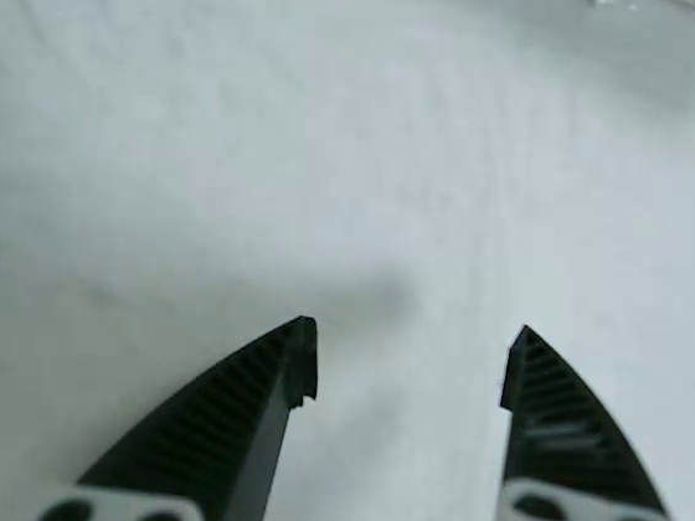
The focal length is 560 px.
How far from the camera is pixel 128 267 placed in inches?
5.27

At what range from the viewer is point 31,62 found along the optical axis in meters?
0.132

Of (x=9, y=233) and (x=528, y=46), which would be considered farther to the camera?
(x=528, y=46)

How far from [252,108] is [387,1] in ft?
0.163

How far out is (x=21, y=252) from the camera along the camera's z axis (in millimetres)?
128

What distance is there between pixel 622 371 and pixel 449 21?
4.34 inches

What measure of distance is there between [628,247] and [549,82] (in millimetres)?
53

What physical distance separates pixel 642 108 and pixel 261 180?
0.117 m

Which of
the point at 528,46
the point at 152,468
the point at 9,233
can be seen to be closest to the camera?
the point at 152,468

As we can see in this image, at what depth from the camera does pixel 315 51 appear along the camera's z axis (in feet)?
0.491

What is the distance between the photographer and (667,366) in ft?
0.546

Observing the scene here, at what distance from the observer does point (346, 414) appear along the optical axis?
14.3 cm

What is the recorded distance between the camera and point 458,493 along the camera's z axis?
148 millimetres

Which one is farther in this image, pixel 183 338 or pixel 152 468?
pixel 183 338

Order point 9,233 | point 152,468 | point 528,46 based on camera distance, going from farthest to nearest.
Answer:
1. point 528,46
2. point 9,233
3. point 152,468

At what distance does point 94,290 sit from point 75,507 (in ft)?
0.220

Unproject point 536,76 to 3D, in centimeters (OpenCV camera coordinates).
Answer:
(5.5, -5.3, 16.5)

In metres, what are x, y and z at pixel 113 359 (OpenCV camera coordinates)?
(-0.055, 0.023, 0.131)

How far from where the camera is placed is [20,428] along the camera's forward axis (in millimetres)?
126

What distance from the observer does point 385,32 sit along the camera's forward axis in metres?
0.155

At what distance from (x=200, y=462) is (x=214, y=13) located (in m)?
0.111

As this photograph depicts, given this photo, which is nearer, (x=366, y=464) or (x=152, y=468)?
(x=152, y=468)

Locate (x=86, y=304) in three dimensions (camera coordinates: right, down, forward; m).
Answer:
(-0.061, 0.010, 0.131)
